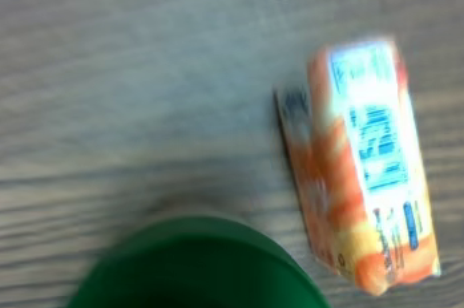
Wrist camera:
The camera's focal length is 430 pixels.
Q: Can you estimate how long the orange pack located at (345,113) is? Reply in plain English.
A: close to 0.075 m
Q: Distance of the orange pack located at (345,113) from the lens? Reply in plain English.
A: It's about 0.126 m away.
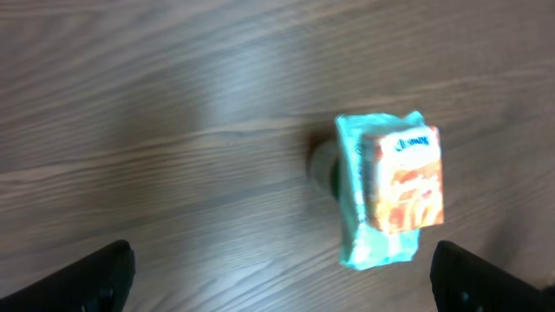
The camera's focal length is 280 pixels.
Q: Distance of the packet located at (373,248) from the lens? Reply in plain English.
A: It's about 0.226 m away.
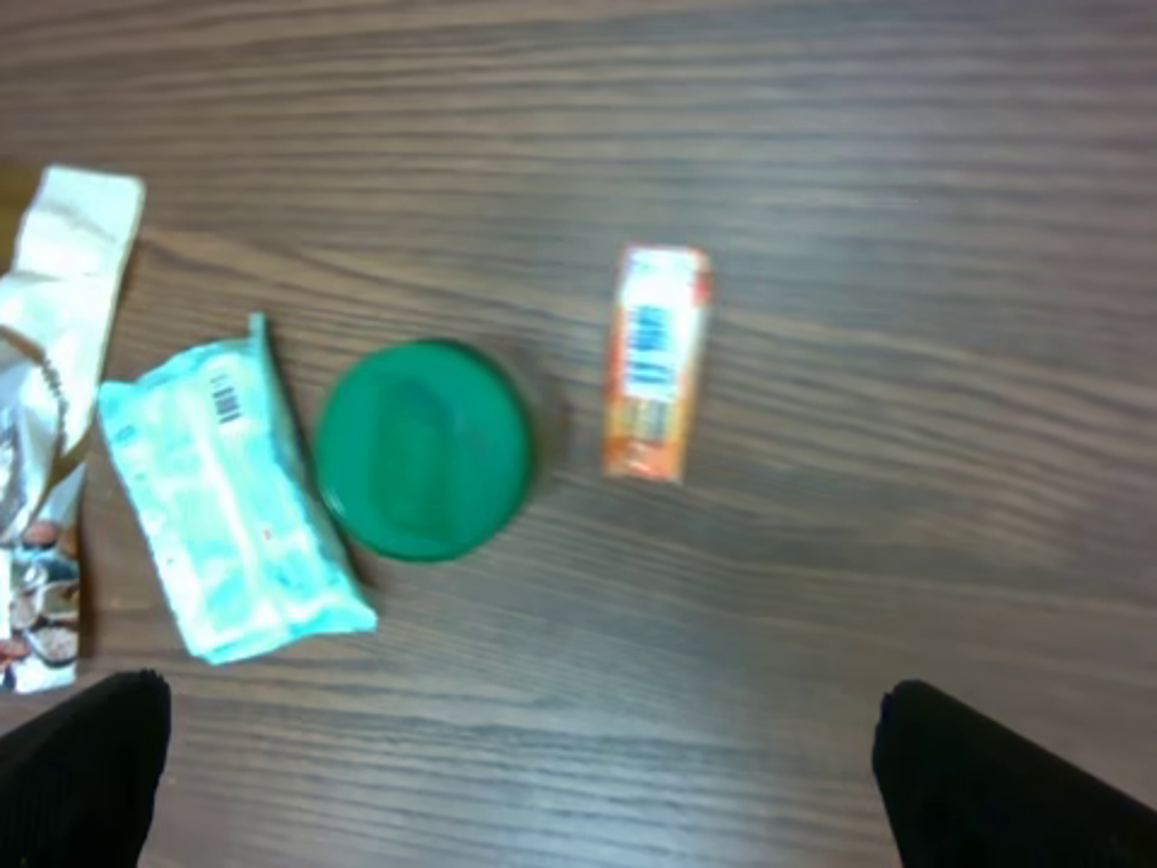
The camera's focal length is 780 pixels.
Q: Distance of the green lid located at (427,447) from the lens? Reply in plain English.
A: It's about 0.226 m away.
